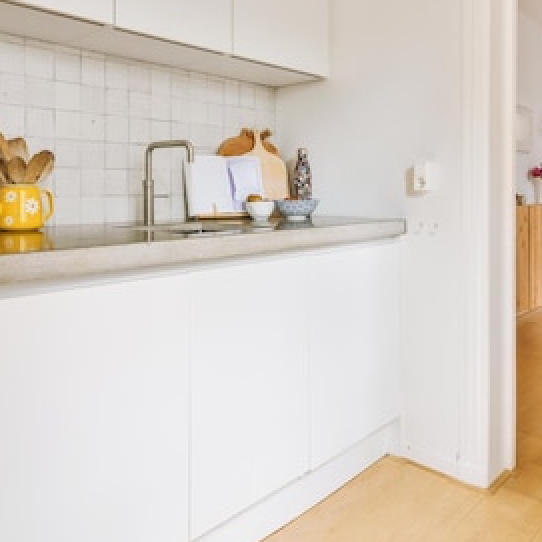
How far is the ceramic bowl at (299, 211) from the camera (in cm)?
203.1
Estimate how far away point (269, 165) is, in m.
2.34
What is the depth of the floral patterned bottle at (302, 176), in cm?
231.8
